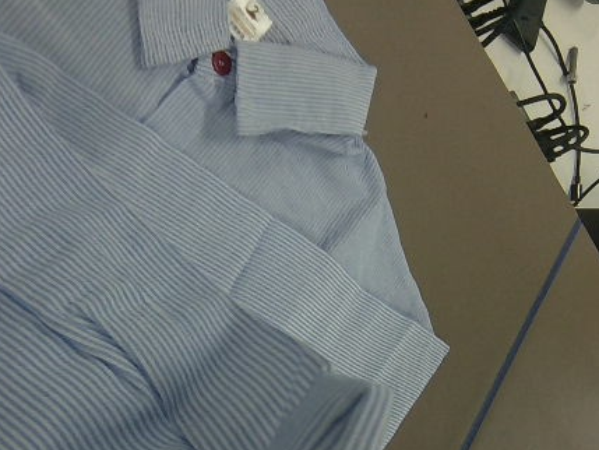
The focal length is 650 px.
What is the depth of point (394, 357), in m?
0.450
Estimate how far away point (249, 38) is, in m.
0.349
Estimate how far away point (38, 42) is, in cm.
28.5
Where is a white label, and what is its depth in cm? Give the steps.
Location: (250, 23)
Opposite edges: (229, 0), (261, 36)
Size in the image = √((261 - 229)² + (36 - 0)²) = 48 px
Physical size ≈ 2.5 cm
Distance from the camera = focal length · physical size / size in the image = 650 · 2.5 / 48 = 33.9 cm
